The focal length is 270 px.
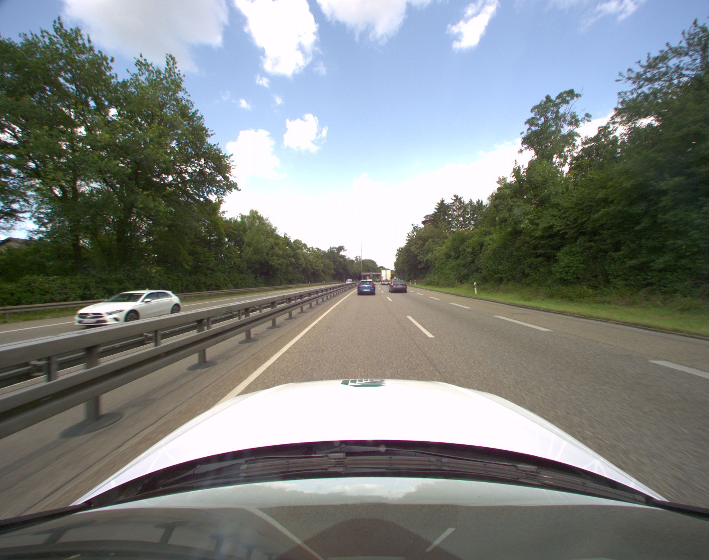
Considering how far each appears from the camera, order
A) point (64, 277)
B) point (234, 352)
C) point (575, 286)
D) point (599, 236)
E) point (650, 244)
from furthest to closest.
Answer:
point (64, 277) > point (575, 286) > point (599, 236) > point (650, 244) > point (234, 352)

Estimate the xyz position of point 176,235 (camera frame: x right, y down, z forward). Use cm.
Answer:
(-1941, -449, 2818)

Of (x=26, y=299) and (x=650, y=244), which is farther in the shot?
(x=26, y=299)

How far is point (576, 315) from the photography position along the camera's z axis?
10.5 meters

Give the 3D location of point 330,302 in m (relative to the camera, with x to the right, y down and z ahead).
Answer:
(-1.95, 1.60, 17.90)

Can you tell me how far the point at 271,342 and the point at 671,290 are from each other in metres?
14.7

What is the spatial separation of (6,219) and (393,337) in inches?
1195

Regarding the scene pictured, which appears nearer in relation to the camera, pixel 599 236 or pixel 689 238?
pixel 689 238

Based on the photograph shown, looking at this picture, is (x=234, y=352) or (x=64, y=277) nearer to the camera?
(x=234, y=352)

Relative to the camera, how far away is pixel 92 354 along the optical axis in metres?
3.03

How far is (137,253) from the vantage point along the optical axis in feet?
80.6

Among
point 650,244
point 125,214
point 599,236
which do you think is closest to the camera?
point 650,244

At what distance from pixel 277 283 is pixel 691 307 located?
54579 millimetres

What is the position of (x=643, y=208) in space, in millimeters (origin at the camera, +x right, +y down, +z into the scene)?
(11169, -2707, 10433)

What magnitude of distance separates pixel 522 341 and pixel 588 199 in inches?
482

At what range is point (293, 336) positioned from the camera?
23.7 feet

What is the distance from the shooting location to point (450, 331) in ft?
25.0

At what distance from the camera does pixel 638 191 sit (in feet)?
35.3

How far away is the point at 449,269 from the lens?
37172 millimetres

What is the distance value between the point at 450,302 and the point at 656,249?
9.16 meters

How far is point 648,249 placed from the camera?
11.0 meters

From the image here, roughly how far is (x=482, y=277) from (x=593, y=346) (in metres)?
22.2

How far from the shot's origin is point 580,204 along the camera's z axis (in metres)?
15.1
